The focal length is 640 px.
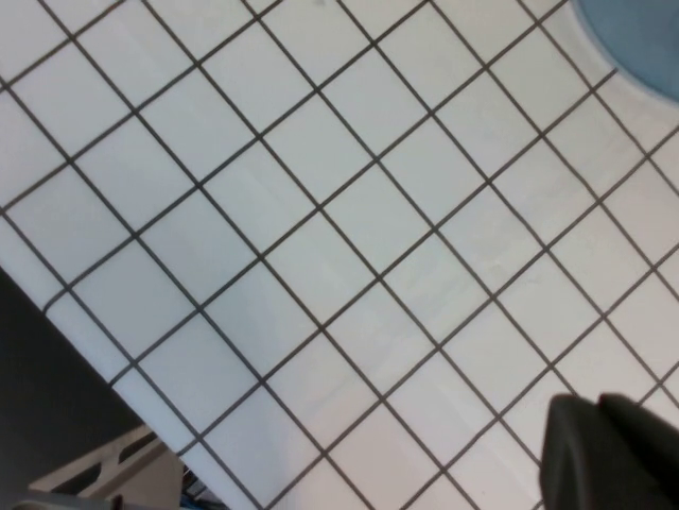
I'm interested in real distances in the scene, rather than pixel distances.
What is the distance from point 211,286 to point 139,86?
0.357 feet

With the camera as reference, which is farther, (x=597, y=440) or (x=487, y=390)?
(x=487, y=390)

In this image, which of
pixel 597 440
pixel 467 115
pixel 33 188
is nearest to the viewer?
pixel 597 440

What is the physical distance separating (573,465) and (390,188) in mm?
257

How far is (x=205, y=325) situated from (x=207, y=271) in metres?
0.028

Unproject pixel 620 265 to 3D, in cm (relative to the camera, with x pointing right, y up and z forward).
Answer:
(15.6, 0.2, 35.8)

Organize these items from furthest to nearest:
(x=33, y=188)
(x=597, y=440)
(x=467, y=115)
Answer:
(x=467, y=115) > (x=33, y=188) > (x=597, y=440)

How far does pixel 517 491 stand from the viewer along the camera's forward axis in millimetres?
343

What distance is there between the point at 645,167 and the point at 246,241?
22.6cm

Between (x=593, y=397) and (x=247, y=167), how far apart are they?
222 mm

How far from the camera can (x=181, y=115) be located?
333mm

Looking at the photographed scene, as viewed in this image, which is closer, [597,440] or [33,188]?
[597,440]

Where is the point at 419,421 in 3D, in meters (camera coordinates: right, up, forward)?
(0.043, -0.080, 0.339)

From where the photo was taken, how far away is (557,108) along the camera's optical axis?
1.178 ft

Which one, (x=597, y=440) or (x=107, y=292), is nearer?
(x=597, y=440)

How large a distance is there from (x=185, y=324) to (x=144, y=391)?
38mm

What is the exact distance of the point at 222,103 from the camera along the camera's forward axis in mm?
336

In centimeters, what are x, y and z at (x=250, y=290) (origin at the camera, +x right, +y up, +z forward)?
(-4.4, -1.1, 33.1)

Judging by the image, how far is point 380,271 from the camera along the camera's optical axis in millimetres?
341

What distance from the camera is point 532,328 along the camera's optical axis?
1.146 feet

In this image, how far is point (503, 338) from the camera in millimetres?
347

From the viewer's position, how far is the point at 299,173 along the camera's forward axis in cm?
33.9

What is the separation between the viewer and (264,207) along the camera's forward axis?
33.5 centimetres
